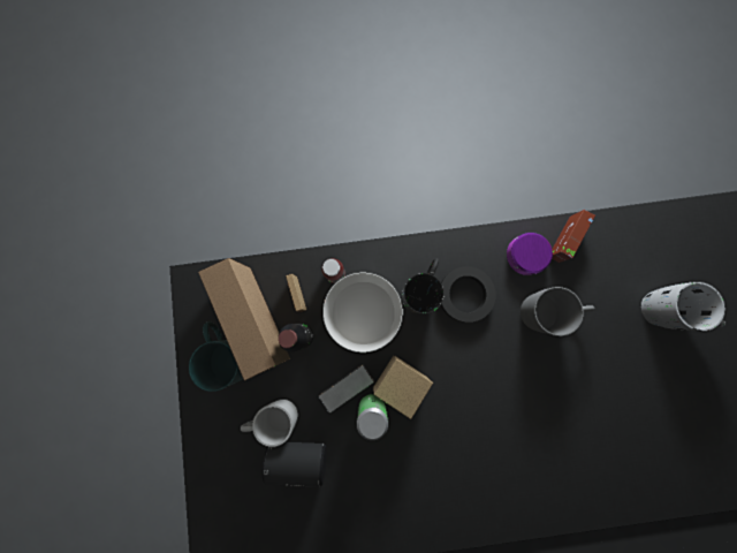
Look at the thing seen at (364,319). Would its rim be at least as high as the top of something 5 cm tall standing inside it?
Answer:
yes
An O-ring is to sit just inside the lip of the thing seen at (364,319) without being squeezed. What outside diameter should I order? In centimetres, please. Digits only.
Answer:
15
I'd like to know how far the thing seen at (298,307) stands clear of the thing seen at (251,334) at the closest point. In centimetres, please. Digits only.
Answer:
6
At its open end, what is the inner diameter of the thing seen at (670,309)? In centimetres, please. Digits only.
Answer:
8
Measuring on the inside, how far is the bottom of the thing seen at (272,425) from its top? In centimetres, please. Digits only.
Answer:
7
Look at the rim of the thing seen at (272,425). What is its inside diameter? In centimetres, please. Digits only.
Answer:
7
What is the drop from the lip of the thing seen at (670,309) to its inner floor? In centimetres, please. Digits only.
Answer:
10
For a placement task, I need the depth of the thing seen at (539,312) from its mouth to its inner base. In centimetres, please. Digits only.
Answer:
8
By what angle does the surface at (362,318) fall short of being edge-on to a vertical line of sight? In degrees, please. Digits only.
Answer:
90
